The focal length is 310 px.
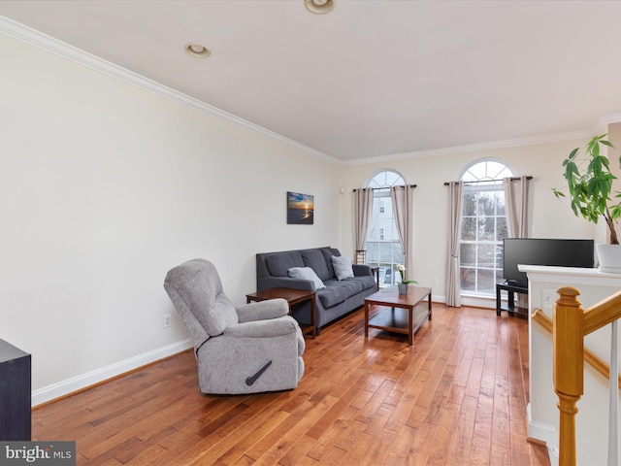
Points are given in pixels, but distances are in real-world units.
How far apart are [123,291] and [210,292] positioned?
107 centimetres

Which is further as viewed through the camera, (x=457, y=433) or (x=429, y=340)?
(x=429, y=340)

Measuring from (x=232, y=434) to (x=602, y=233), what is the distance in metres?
5.07

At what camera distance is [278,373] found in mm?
2484

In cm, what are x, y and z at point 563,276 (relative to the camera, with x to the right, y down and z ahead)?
(157, 27, 195)

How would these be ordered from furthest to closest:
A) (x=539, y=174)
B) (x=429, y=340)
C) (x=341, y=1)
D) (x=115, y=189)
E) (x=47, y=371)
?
(x=539, y=174) → (x=429, y=340) → (x=115, y=189) → (x=47, y=371) → (x=341, y=1)

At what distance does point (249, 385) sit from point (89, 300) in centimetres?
152

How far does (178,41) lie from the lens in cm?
238

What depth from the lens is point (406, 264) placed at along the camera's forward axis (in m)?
5.76

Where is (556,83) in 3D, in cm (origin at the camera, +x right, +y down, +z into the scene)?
(241, -146, 306)

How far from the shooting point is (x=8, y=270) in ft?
7.18

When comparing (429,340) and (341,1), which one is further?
(429,340)

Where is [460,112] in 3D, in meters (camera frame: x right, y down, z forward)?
(1.82, -1.47, 3.79)

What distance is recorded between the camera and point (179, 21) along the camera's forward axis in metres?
2.16

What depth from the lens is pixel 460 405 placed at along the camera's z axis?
93.0 inches

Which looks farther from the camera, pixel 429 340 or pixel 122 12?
pixel 429 340

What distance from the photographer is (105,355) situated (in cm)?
272

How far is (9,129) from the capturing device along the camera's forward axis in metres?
2.20

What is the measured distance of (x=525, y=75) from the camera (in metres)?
2.88

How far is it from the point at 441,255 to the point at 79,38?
18.1 feet

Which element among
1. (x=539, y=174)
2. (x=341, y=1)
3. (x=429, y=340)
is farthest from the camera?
(x=539, y=174)

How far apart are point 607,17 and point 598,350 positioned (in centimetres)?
219

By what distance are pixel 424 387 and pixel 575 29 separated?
2.94 metres
